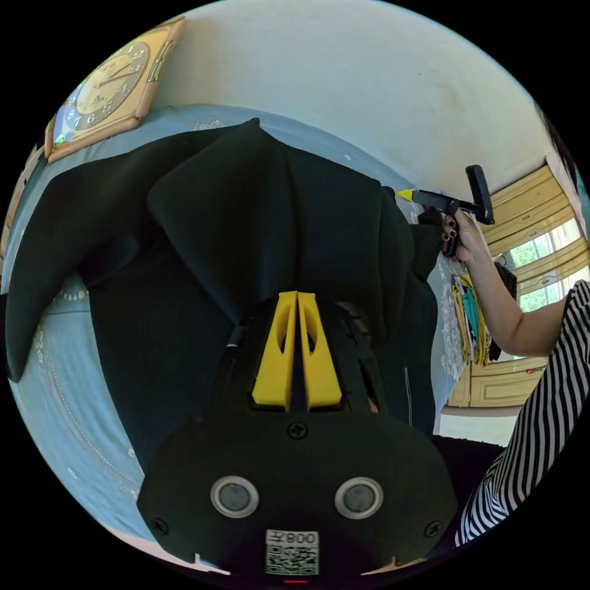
Distance from pixel (x=357, y=159) to pixel (x=327, y=406) in meters? Leave out the unit.
0.688
What depth does the camera see pixel (x=439, y=243) at in meters? Leave out the unit.
0.385
Estimate the depth separation of pixel (x=370, y=153) relative to pixel (x=357, y=159). [meters] Leave out the unit.
0.082
Find the depth of pixel (x=445, y=322). [meters] Leave out the unit.
0.494
How far is pixel (x=384, y=174) from me, looking through this camera in meters? Leave out the unit.
0.530
From the camera, how far is pixel (x=327, y=406) in meters? Leave out the unit.
0.061
